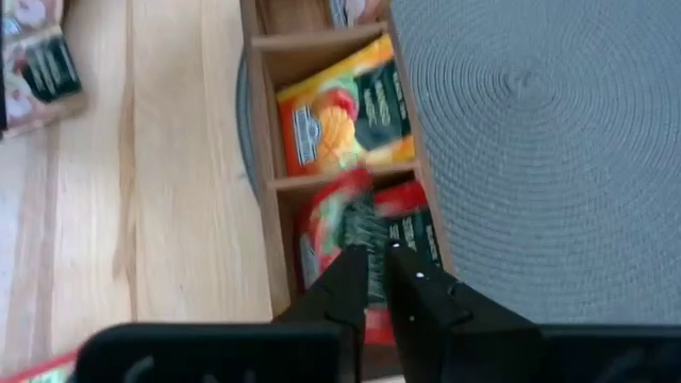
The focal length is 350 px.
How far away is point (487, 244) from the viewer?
19.4 centimetres

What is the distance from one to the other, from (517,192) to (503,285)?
0.179 feet

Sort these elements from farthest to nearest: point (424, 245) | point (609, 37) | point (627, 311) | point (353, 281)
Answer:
point (609, 37) > point (627, 311) > point (424, 245) > point (353, 281)

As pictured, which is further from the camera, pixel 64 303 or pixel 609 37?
pixel 609 37

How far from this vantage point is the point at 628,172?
0.671ft

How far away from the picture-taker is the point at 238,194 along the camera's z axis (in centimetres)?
20.4

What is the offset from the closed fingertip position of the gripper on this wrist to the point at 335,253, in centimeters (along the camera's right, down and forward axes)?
(-1.4, 0.7, 4.0)

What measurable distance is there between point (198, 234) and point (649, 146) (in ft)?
0.898

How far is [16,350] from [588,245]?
315 mm

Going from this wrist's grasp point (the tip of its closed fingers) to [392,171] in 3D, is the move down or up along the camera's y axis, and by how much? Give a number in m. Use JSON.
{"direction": "up", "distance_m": 0.028}

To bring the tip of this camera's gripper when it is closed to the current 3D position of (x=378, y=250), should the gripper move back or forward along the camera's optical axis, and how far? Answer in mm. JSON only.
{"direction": "forward", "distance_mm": 38}

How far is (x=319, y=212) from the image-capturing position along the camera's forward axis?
0.509ft

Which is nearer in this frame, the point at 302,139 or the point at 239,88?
the point at 302,139

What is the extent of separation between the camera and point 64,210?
202 mm

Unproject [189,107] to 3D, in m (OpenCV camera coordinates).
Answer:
(-0.098, -0.054, 0.219)

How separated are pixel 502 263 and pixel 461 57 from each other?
0.434 feet

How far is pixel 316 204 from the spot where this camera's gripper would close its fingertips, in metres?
0.055

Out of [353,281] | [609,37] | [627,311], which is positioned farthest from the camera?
[609,37]

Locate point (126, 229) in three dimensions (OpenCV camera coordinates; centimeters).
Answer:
(-12.6, 2.1, 19.9)

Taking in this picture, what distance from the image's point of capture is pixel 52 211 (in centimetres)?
20.2

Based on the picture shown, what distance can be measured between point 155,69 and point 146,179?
0.076 metres

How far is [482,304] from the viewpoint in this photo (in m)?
0.066

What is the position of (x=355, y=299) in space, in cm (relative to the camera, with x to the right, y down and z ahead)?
(0.2, 2.1, 6.9)

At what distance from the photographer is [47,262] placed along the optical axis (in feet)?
0.637

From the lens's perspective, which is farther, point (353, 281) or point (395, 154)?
point (395, 154)

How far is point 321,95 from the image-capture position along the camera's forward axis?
7.26 inches

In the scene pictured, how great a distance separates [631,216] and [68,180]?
332 millimetres
